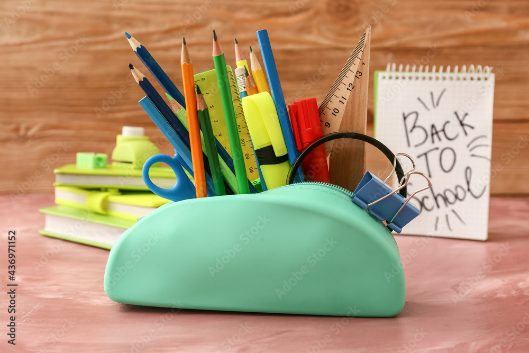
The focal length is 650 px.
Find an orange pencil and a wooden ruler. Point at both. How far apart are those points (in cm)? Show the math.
Orange pencil: at (193, 121), depth ≈ 43.6 cm
Wooden ruler: at (348, 115), depth ≈ 46.2 cm
Gap in the image plane ≈ 10.7 cm
Depth gap = 46.2 - 43.6 = 2.6 cm
Distance = √(gap in the image plane² + depth gap²) = √(10.7² + 2.6²) = 11.0 cm
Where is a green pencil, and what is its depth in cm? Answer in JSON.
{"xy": [229, 116], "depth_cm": 43.7}
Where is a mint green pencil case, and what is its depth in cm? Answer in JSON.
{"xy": [261, 256], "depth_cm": 42.4}
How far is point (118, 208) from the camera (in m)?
0.623
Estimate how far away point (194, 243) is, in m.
0.429
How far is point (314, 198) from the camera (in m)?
0.422
